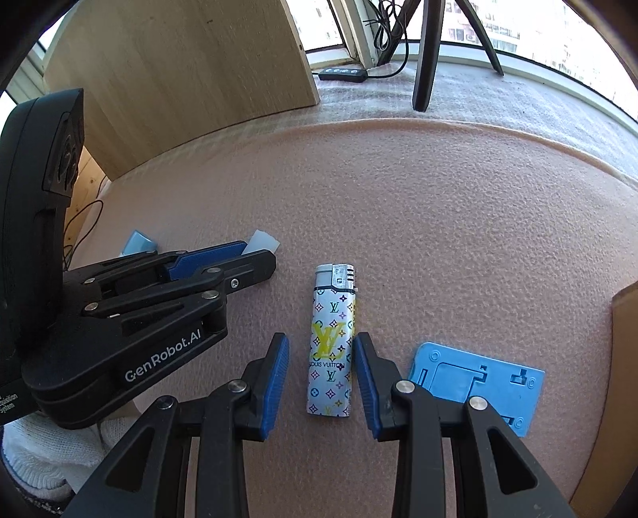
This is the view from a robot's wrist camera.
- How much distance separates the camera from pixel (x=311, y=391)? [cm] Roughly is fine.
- Around 12cm.
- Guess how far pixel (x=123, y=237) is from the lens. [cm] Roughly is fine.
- It's about 26cm away.
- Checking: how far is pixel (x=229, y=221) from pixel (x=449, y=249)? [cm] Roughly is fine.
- My estimate is 17cm.
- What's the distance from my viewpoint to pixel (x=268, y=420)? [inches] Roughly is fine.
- The camera is 3in from pixel (x=268, y=420).
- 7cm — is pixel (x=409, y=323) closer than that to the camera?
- No.
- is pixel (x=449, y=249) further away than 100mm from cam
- Yes.
